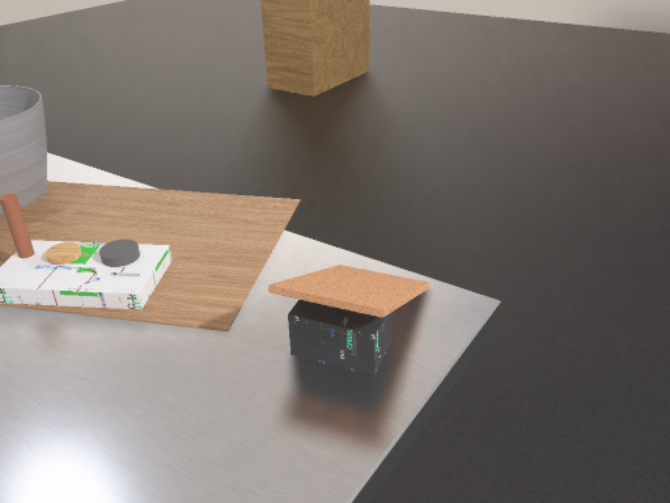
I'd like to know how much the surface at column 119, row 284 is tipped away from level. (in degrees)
0

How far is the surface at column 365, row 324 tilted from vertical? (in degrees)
89

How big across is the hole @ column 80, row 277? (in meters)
0.029

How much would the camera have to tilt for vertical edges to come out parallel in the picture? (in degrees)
31

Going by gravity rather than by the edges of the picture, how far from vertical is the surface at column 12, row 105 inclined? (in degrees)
8

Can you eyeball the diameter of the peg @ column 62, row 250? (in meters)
0.031

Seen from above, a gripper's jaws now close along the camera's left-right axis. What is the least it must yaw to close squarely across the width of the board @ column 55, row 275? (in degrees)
83

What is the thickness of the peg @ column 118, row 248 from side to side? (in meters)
0.035

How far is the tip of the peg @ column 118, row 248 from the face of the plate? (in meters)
0.009

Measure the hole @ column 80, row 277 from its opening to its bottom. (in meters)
0.004

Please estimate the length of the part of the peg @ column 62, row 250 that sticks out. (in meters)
0.006

